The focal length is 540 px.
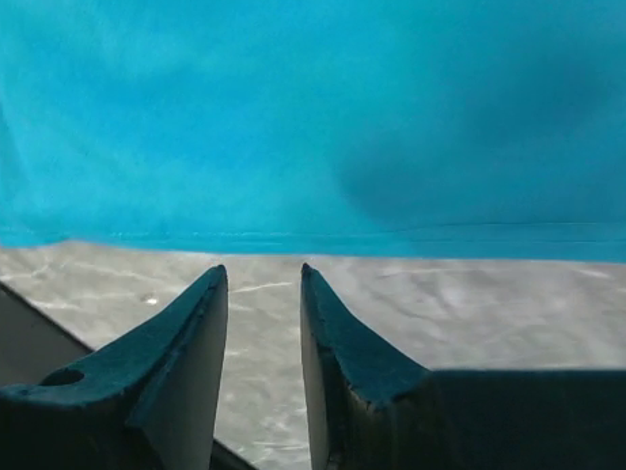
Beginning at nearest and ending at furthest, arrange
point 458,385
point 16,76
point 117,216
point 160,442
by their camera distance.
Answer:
point 458,385 < point 160,442 < point 16,76 < point 117,216

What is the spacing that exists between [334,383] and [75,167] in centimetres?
18.2

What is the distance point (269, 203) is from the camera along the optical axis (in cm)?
21.6

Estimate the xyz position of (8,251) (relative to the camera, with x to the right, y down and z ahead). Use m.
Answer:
(-0.159, 0.009, 0.270)

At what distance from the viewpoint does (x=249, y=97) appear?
186 millimetres

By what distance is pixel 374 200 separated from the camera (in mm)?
207

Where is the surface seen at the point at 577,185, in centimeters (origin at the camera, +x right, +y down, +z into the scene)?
(9.1, -1.7, 18.9)

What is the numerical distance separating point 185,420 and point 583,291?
0.611ft

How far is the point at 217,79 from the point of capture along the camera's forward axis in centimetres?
18.3

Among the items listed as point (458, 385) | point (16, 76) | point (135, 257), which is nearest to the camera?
point (458, 385)

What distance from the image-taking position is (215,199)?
0.219m

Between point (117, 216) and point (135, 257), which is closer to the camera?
point (117, 216)

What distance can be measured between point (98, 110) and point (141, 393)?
0.159 metres

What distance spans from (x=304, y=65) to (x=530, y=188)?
0.090 m

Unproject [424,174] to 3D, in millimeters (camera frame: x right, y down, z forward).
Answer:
(40, -22, 195)

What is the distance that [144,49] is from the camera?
179 mm

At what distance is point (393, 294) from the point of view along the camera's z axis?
0.242 m

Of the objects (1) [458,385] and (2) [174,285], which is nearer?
(1) [458,385]

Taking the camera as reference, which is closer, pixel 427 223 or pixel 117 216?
pixel 427 223

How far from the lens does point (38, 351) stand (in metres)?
0.324

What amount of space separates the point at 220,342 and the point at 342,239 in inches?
3.78

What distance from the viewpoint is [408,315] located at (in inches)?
9.85

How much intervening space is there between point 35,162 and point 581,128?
207mm
